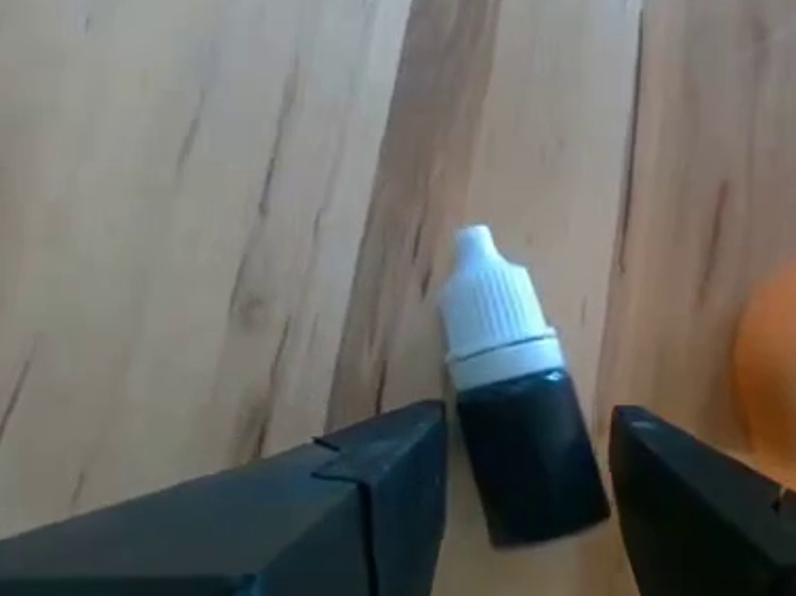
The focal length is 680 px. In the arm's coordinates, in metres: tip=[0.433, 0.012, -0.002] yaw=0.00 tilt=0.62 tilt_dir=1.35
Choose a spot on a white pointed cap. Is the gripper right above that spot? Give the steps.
White pointed cap: at (498, 334)
Where the gripper would land: (539, 429)
Offset right in the picture ≈ -0.009 m
Offset up in the picture ≈ 0.013 m
Picture right, in the arm's axes = (cos(yaw), sin(yaw)) = (cos(0.00), sin(0.00)) = (1.000, 0.000)
Picture up, in the arm's axes = (-sin(yaw), cos(yaw)) = (0.000, 1.000)
Move = offset right × picture right + offset up × picture up = -0.009 × (1.000, 0.000) + 0.013 × (0.000, 1.000) = (-0.009, 0.013) m
Target = tip + move = (0.433, 0.012) + (-0.009, 0.013) = (0.424, 0.025) m
Length of the move = √((-0.009)² + 0.013²) = 0.016 m
Lined up (within 0.02 m)? 0.016 < 0.02, so yes
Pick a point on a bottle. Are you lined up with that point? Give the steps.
Bottle: at (524, 427)
Where the gripper would land: (539, 429)
Offset right in the picture ≈ -0.005 m
Offset up in the picture ≈ 0.000 m
Picture right, in the arm's axes = (cos(yaw), sin(yaw)) = (cos(0.00), sin(0.00)) = (1.000, 0.000)
Picture up, in the arm's axes = (-sin(yaw), cos(yaw)) = (0.000, 1.000)
Move = offset right × picture right + offset up × picture up = -0.005 × (1.000, 0.000) + 0.000 × (0.000, 1.000) = (-0.005, 0.000) m
Target = tip + move = (0.433, 0.012) + (-0.005, 0.000) = (0.428, 0.012) m
Length of the move = √((-0.005)² + 0.000²) = 0.005 m
Lined up (within 0.02 m)? 0.005 < 0.02, so yes
